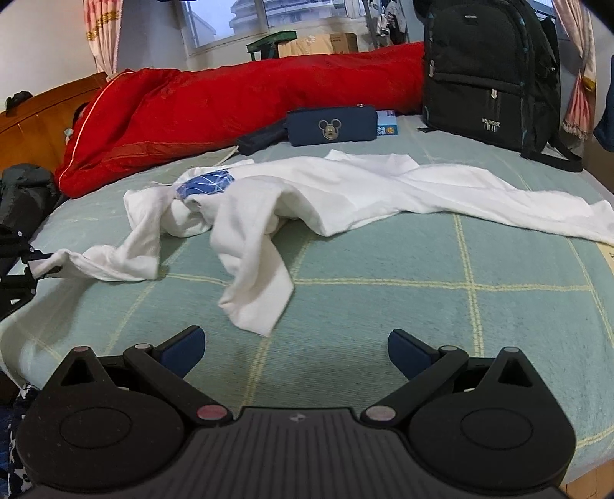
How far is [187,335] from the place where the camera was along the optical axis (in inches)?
4.58

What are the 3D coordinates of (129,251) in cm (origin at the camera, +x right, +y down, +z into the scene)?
(-18.8, -1.5, 28.3)

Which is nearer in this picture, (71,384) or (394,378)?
(71,384)

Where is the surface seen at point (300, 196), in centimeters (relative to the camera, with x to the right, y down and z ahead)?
(0.3, -5.4, 22.6)

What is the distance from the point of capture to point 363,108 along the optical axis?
0.524m

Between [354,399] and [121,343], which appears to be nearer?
[354,399]

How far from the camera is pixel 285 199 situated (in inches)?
8.83

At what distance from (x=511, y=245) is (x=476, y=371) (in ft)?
0.764

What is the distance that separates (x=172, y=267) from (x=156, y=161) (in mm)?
585

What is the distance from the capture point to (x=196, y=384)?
19.1cm

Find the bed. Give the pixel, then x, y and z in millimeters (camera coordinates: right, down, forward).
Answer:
[384, 307], at (68, 33, 215)

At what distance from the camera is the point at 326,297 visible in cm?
23.3

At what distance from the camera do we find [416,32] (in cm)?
118.4

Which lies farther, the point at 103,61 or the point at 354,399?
the point at 103,61

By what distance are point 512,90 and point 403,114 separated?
35.4cm

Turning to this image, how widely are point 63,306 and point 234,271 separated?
27.0cm

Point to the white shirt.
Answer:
(345, 192)

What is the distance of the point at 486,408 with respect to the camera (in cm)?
5.1

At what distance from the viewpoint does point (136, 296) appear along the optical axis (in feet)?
0.916
